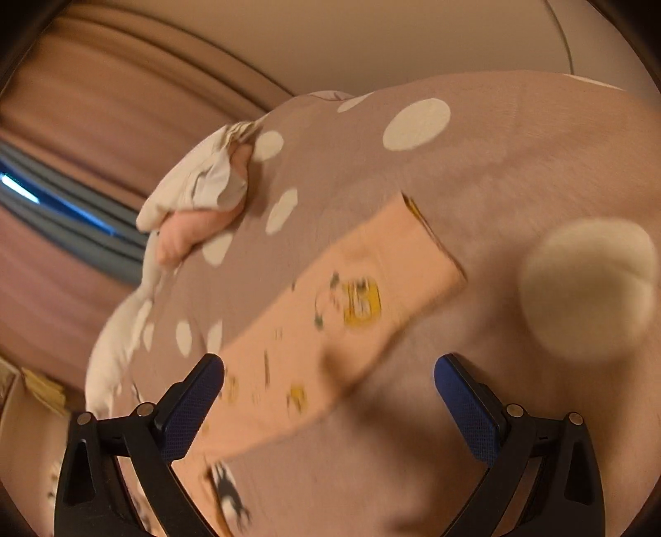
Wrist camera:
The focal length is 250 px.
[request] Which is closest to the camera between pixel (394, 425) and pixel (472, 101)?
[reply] Pixel (394, 425).
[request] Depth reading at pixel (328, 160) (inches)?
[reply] 10.2 inches.
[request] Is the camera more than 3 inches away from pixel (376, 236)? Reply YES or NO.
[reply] YES.
